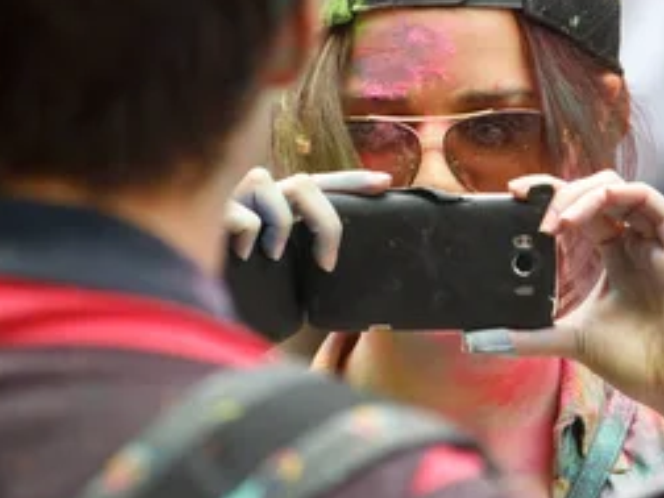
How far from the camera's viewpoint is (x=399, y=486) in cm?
345

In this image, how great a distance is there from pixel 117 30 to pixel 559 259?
232cm

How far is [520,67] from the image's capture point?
613 centimetres

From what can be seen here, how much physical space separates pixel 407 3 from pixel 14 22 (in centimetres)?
259

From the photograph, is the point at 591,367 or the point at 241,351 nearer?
the point at 241,351

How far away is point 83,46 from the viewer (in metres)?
3.53

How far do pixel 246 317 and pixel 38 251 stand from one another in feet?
5.86

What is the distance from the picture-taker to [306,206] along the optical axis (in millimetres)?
5513

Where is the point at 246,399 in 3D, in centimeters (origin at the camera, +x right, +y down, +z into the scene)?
(-5, 9, 344)

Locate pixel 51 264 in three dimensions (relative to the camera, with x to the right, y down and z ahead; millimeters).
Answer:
(-171, 10, 3558)

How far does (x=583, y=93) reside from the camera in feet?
20.3

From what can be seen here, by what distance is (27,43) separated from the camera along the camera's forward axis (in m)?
3.55

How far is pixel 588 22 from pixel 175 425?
9.34 ft

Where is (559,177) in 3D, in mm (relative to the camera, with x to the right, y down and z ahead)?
(240, -75, 6145)

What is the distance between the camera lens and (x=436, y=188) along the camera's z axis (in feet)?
19.4

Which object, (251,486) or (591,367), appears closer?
(251,486)

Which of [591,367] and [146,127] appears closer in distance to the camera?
[146,127]

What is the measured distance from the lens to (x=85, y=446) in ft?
11.2

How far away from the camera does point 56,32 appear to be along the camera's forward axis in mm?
3533

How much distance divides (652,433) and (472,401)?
0.19 m

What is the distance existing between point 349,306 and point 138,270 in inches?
77.1
